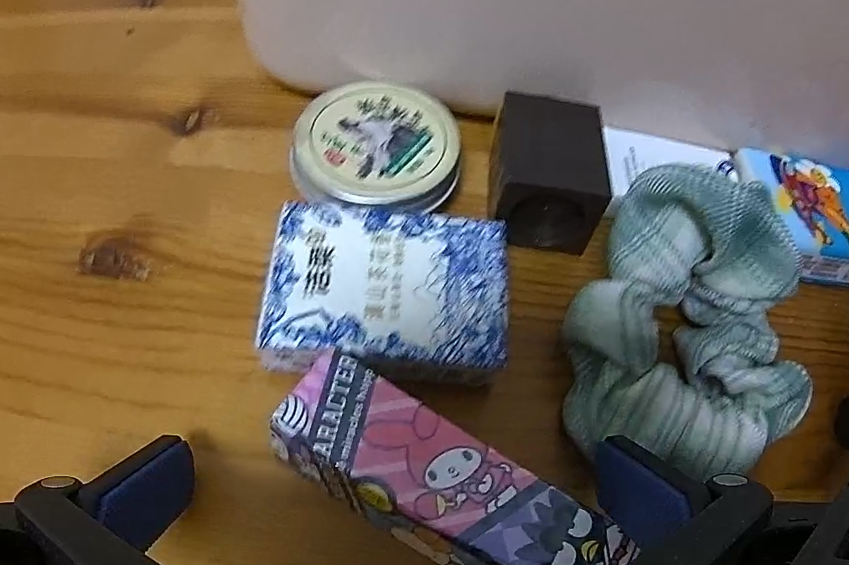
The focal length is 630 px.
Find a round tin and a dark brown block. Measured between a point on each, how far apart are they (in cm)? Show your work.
Round tin: pixel (374, 146), depth ≈ 18.9 cm
Dark brown block: pixel (551, 172), depth ≈ 17.4 cm
Difference in the image plane ≈ 5.3 cm
Depth difference = 18.9 - 17.4 = 1.5 cm
Total distance = sqrt(difference in the image plane^2 + depth difference^2) = sqrt(5.3^2 + 1.5^2) = 5.5 cm
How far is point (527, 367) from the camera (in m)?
0.18
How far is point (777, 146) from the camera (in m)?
0.20
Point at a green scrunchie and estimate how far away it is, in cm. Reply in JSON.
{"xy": [682, 322], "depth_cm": 18.5}
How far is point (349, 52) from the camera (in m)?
0.20
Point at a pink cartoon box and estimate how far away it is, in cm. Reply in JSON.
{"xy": [447, 480], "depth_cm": 13.4}
